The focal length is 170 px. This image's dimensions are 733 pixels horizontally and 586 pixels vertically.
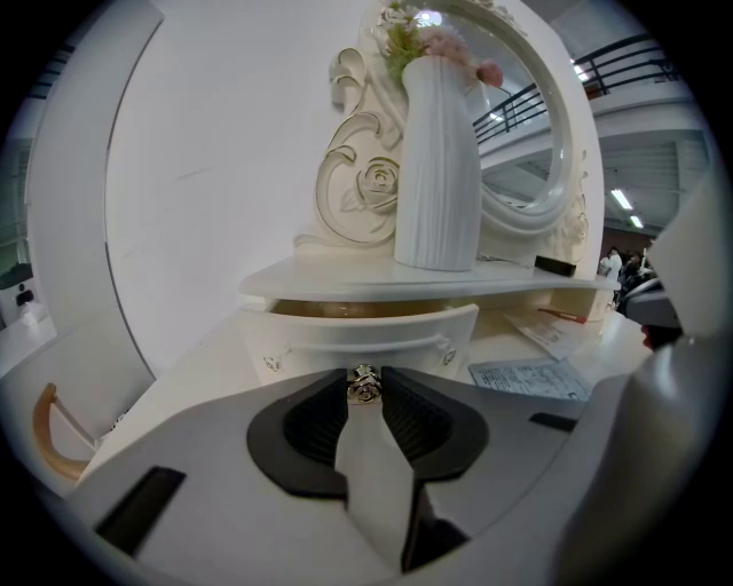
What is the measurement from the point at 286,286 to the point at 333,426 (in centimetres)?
9.2

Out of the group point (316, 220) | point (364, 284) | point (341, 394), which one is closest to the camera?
point (341, 394)

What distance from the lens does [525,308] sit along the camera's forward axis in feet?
0.875

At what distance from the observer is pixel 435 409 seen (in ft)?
0.193

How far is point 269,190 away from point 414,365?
0.869 feet

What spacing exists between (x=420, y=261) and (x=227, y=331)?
10.10 inches

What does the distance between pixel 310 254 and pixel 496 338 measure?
27.3cm

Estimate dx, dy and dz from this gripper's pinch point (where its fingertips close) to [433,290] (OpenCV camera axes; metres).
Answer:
(0.041, -0.053, 0.009)

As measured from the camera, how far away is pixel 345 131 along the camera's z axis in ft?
0.583

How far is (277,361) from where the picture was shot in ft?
0.345

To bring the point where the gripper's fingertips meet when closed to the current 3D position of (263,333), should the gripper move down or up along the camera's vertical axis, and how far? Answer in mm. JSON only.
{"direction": "up", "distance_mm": 25}

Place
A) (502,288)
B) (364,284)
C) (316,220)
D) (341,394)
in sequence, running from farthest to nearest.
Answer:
1. (316,220)
2. (502,288)
3. (364,284)
4. (341,394)

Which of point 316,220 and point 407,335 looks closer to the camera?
point 407,335

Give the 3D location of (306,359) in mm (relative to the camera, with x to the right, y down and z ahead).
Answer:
(-37, 44, 102)

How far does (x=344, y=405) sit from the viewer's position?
93mm

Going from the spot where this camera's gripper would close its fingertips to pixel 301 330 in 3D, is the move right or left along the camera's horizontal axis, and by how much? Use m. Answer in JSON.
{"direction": "left", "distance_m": 0.046}

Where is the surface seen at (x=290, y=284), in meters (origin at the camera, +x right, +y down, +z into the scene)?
(-0.054, -0.004, 0.119)

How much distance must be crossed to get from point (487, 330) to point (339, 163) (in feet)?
0.998

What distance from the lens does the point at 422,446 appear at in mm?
61

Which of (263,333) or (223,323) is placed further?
(223,323)

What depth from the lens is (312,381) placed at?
84 millimetres

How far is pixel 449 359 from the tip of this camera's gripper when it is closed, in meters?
0.057

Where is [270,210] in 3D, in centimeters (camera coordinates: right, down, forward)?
(-13.0, -11.0, 20.8)

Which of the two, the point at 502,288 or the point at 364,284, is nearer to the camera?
the point at 364,284

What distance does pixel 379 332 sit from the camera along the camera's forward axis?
10.1cm

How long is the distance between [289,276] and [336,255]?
9.2 centimetres

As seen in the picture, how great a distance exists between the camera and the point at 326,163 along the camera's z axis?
19.0cm
